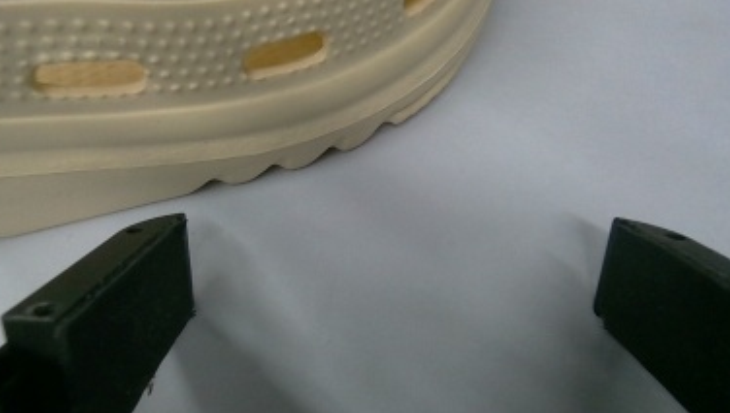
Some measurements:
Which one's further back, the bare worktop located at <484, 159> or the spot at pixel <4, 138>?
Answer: the bare worktop located at <484, 159>
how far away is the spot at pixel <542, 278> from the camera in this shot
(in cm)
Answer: 10.9 cm
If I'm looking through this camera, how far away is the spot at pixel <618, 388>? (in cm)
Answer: 9.9 cm
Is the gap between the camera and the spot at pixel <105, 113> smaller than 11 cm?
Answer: yes
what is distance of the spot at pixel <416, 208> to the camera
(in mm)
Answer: 116 mm
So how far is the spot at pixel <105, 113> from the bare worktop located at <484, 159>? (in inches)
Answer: 3.7 in
